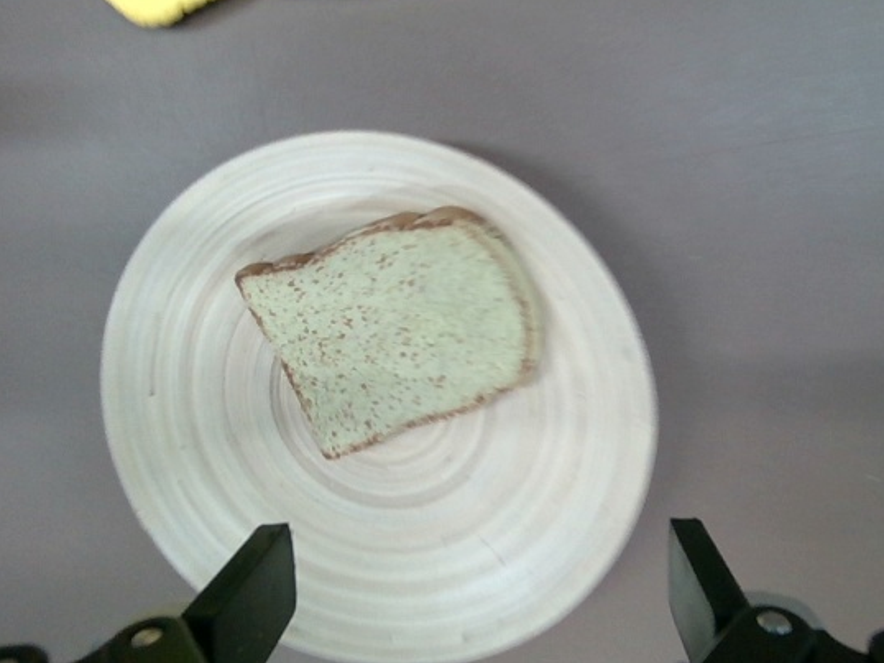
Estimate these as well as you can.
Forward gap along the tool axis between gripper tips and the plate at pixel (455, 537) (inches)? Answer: About 7.8 in.
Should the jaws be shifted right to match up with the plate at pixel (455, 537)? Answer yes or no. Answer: No.
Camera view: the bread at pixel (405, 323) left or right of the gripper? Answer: Left.
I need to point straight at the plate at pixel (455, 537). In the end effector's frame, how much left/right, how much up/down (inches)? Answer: Left: 1.1 in and down: 4.0 in.
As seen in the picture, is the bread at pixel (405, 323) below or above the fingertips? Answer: Above.
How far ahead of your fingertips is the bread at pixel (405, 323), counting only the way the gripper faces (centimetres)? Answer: About 16.9 cm.
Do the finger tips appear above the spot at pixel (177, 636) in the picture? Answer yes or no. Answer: Yes.
